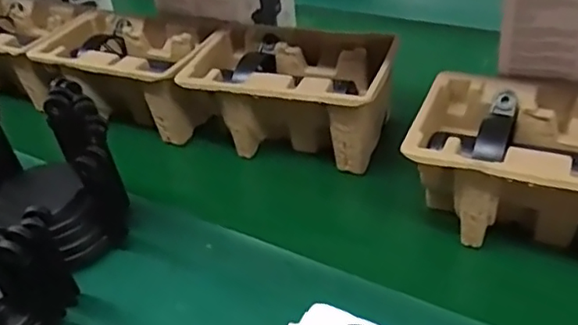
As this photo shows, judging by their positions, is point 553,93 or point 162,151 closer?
point 553,93

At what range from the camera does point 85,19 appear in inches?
32.29

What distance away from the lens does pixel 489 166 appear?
0.476 meters

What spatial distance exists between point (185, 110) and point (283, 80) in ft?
0.495

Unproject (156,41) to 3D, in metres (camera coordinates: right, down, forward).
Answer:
(-0.179, -0.163, 0.789)

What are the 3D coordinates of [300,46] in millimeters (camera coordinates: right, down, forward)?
(14, -138, 698)

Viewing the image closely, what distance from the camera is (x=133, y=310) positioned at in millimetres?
534

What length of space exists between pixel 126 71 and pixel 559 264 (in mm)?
500

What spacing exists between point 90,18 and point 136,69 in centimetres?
20.0

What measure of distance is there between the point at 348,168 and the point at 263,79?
13.6 centimetres

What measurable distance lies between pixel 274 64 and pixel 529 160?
337 mm

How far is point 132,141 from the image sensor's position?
0.715 meters

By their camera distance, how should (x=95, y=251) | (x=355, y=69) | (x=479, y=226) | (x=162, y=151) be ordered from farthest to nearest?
1. (x=162, y=151)
2. (x=355, y=69)
3. (x=95, y=251)
4. (x=479, y=226)

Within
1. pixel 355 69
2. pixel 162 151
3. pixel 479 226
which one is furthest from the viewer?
pixel 162 151

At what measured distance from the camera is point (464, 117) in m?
0.584

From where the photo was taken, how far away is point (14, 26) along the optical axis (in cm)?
88.5

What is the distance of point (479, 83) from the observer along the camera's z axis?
567mm

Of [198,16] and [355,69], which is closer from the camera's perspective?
[355,69]

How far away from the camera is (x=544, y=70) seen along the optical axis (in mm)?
566

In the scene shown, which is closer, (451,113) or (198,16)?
(451,113)

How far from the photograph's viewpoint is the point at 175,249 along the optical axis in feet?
1.915

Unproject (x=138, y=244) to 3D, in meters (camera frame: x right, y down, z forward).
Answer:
(-0.154, 0.084, 0.597)

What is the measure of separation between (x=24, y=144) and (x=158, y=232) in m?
0.391
